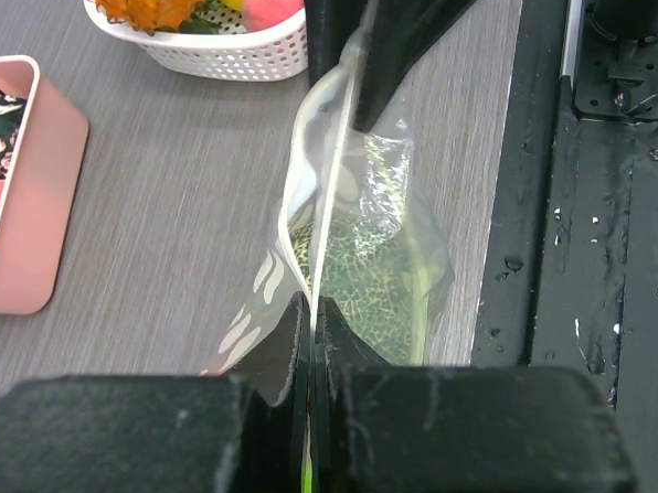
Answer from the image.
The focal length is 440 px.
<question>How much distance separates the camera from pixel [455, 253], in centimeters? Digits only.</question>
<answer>35.9</answer>
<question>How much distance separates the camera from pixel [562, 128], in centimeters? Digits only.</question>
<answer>37.6</answer>
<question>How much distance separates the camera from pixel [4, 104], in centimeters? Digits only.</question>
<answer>37.1</answer>
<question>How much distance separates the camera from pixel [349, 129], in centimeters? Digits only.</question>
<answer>15.3</answer>
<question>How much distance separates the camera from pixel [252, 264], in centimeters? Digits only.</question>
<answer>38.5</answer>
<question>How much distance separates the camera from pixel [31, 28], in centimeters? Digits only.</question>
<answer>52.0</answer>
